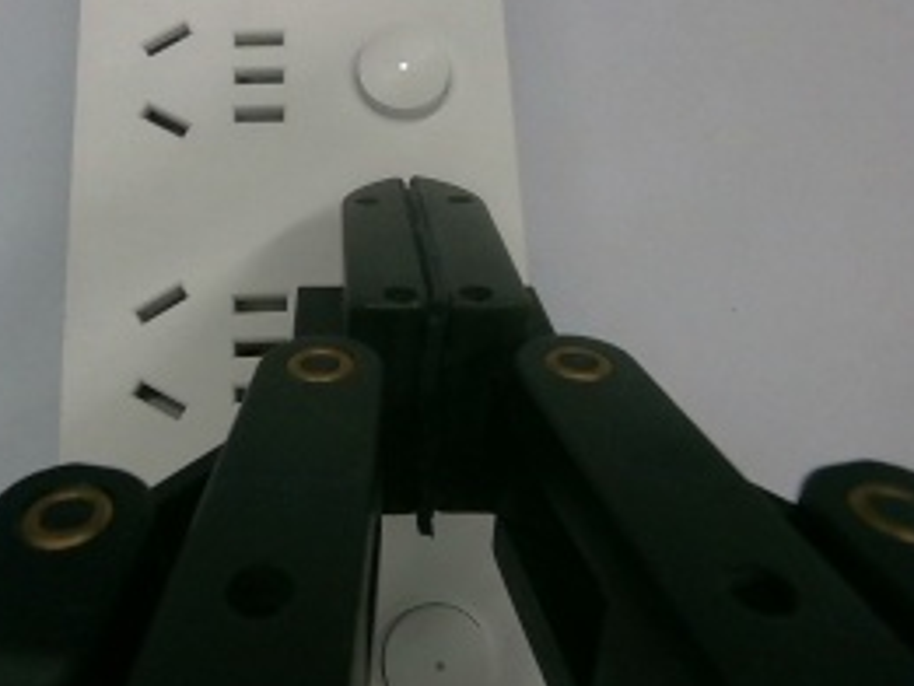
What's the minimum gripper opening that fits around the round button, in mm? No need to be exact. Just the number. 15
Need depth of the round button from the camera. [mm] No need to be exact. Just the number. 119
